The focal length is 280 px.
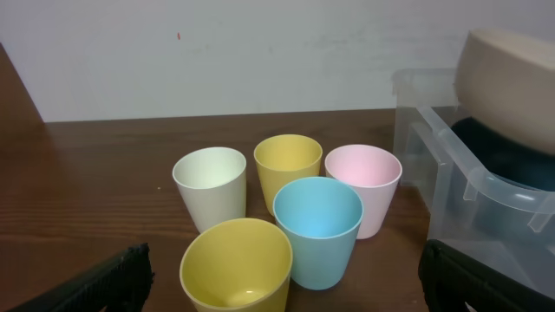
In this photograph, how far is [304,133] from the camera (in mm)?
518

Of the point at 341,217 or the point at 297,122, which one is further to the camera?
the point at 297,122

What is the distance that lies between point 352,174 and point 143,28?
45.4 cm

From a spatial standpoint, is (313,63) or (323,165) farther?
(313,63)

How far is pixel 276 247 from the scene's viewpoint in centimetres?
21.6

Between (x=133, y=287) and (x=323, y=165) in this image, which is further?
(x=323, y=165)

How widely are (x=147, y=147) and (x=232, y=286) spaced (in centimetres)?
34.1

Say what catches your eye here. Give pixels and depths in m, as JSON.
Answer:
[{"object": "container", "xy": [451, 204], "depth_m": 0.252}, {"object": "cups", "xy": [316, 227], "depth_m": 0.289}]

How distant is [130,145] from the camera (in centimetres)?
50.5

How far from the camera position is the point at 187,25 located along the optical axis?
1.650 ft

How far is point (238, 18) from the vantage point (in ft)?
1.630

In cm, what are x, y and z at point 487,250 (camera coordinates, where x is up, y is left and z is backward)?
(-8.1, -17.8, -23.8)

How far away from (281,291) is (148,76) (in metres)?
0.513

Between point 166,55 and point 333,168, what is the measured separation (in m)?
0.408

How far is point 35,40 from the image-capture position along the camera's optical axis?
52.1 cm

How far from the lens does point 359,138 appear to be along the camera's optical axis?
19.50 inches

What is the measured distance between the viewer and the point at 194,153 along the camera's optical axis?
31.1 cm

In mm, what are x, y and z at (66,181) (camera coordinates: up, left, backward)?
(-37, 320, -419)
